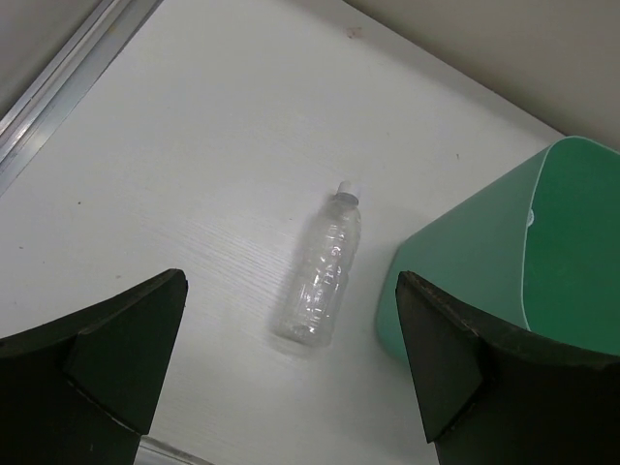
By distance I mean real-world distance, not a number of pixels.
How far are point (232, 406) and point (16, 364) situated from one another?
40.0cm

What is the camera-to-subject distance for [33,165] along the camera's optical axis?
0.437 meters

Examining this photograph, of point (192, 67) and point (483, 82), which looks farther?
point (483, 82)

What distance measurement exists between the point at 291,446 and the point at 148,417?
0.362 metres

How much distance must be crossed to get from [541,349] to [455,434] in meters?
0.034

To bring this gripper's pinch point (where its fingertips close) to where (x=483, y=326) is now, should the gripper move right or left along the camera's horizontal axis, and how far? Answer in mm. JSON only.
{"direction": "right", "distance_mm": 48}

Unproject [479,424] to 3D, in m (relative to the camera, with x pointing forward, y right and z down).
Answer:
(0.081, 0.038, 0.040)

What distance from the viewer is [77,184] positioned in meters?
0.444

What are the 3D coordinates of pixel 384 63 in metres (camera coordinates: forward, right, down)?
(0.622, 0.134, -0.284)

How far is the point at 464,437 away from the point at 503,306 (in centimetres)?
20.6

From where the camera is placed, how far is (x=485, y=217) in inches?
12.49

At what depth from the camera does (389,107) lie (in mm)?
600

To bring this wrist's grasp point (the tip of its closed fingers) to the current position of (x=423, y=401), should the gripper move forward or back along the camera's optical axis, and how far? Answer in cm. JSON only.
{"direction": "back", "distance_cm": 3.1}

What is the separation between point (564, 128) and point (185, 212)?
0.702 m

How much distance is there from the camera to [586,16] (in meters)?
0.537

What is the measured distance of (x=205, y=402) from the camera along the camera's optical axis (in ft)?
1.372

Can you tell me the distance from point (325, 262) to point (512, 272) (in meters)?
0.225

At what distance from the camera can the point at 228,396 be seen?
0.426 meters

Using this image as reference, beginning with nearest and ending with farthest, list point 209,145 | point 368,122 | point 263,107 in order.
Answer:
point 209,145 → point 263,107 → point 368,122

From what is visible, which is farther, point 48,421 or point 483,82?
point 483,82

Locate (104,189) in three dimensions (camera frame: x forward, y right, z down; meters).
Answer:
(0.451, -0.237, -0.056)

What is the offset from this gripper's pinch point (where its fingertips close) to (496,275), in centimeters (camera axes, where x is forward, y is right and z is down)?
(13.2, 15.0, 1.3)

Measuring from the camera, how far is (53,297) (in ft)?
1.334

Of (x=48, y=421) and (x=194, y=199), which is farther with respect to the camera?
(x=194, y=199)

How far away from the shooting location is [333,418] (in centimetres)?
45.0

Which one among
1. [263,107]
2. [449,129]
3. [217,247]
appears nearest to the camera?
[217,247]

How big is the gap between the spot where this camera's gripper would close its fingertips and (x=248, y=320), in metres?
0.321
